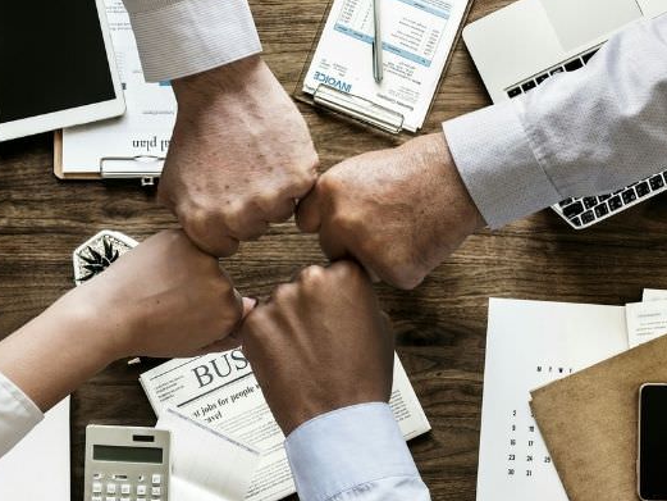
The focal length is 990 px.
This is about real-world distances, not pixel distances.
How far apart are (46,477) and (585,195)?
74 centimetres

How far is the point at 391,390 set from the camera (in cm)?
112

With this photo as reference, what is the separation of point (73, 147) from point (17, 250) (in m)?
0.15

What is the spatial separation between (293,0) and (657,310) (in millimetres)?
601

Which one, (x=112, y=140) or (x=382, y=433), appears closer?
(x=382, y=433)

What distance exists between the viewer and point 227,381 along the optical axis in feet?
4.12

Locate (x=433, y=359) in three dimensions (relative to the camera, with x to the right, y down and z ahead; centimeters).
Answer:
(13, 14, 126)

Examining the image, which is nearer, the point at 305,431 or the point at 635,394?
the point at 305,431

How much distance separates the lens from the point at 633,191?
1.23 metres

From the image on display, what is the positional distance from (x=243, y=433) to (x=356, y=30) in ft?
1.75

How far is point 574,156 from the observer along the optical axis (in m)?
1.03

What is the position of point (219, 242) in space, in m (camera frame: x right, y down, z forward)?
(-0.13, -0.01, 1.12)

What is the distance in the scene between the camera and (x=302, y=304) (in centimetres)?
109

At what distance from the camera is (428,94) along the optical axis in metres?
1.25

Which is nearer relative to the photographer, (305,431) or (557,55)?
(305,431)

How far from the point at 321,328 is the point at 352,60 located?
38cm

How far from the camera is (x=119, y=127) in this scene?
1.26 metres

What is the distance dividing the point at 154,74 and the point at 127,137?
0.57 ft

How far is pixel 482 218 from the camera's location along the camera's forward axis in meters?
1.09

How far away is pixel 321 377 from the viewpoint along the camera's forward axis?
1.05 meters

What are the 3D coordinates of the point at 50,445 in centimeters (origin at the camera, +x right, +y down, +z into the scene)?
(-36, 25, 124)
